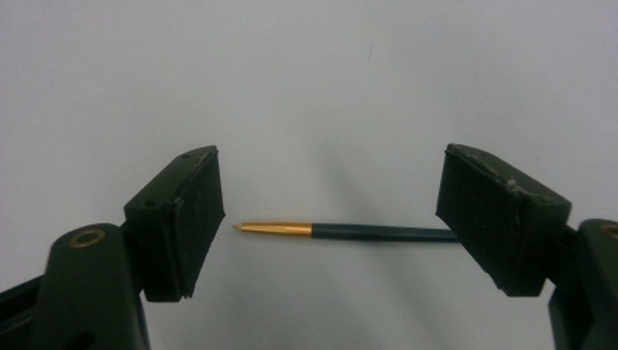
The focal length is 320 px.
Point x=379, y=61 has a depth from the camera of 180 millimetres.
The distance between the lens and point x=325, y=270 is 158 millimetres.
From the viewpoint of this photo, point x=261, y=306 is 156 millimetres away.
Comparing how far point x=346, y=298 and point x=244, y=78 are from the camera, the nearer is point x=346, y=298.
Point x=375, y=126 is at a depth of 172 millimetres.
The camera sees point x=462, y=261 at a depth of 156 millimetres.
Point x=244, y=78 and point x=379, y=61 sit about 78 millimetres from each other.
